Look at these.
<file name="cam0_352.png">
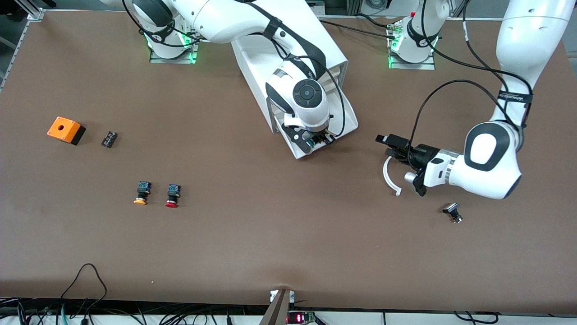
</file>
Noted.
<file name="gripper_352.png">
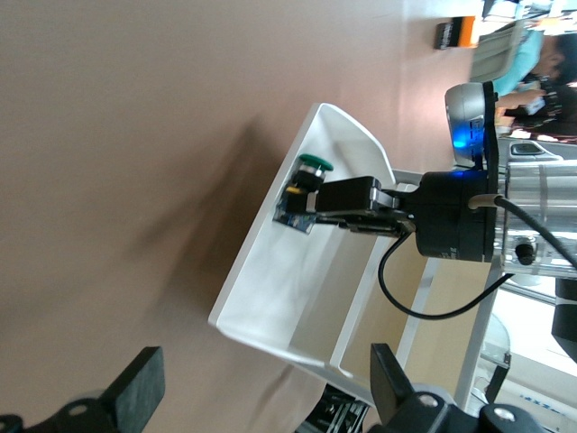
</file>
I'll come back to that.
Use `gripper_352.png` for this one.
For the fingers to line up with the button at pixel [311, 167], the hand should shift 30 mm right.
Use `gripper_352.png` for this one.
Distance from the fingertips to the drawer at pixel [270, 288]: 232 mm.
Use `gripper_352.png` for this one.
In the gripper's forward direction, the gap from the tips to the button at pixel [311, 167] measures 194 mm.
